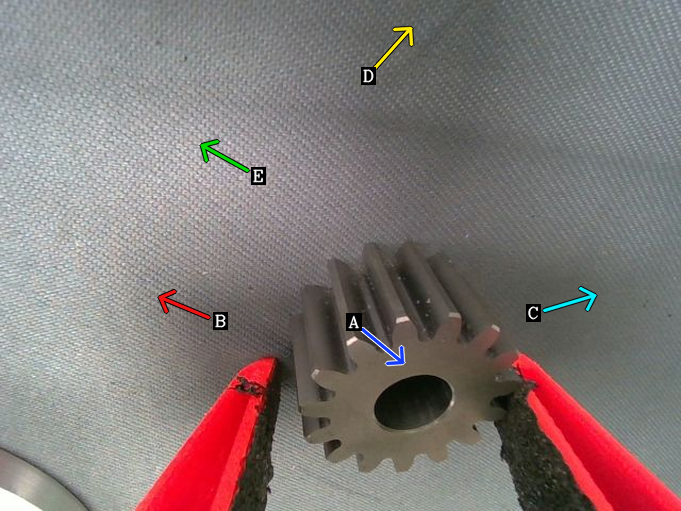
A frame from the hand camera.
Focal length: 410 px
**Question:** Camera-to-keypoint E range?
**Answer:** I'd say 76mm.

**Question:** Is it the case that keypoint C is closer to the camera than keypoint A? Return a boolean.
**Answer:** False

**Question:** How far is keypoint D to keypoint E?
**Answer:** Looks like 43mm.

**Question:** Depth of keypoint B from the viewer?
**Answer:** Roughly 88mm from the viewpoint.

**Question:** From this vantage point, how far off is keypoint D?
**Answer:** 72mm, roughly.

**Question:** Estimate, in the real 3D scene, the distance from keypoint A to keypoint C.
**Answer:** Straight line: 69mm.

